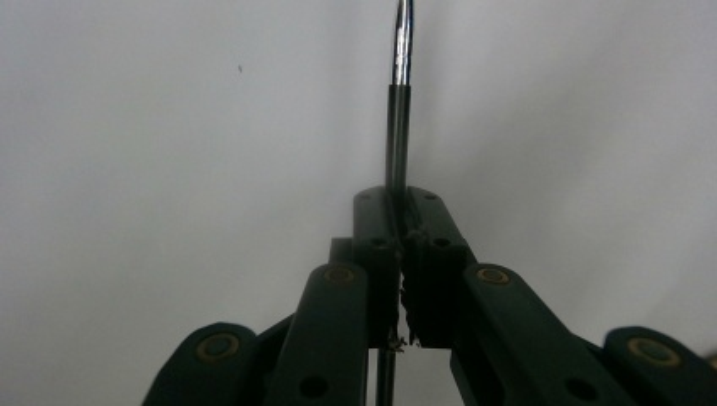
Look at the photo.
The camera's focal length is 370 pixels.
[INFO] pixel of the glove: Not in view
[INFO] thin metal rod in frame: Yes
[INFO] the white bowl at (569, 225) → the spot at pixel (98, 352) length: Can't see any white bowl
